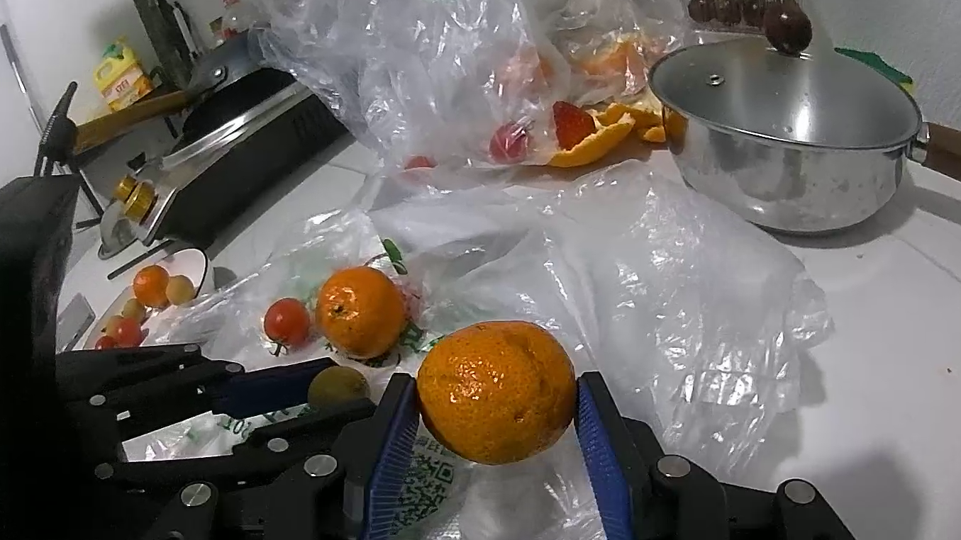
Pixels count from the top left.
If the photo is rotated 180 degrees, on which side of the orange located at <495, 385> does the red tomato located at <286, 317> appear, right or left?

Right

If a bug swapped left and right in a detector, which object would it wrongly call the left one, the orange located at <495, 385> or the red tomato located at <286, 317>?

The orange

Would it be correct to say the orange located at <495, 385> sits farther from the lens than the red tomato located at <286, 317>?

No

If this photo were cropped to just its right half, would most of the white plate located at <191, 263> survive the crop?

No

